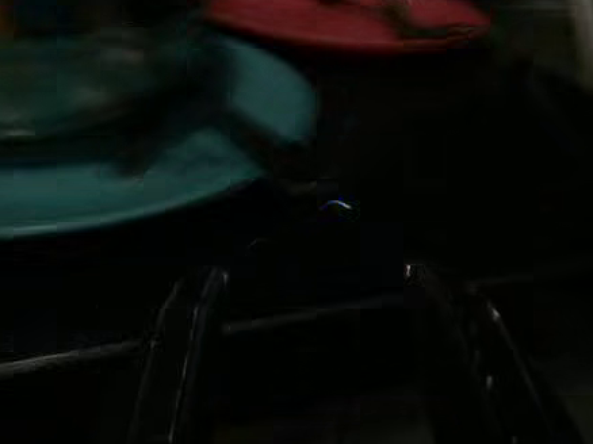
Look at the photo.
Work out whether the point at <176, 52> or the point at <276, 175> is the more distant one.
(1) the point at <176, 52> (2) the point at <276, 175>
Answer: 1
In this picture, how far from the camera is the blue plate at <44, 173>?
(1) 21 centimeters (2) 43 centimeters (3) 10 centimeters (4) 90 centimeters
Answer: 1
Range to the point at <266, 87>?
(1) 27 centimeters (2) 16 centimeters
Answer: 1
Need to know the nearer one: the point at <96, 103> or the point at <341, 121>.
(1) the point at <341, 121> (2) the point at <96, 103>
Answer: 2
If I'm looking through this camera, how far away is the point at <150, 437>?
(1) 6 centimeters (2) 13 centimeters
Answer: 1
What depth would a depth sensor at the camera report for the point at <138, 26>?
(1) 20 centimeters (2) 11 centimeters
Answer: 1
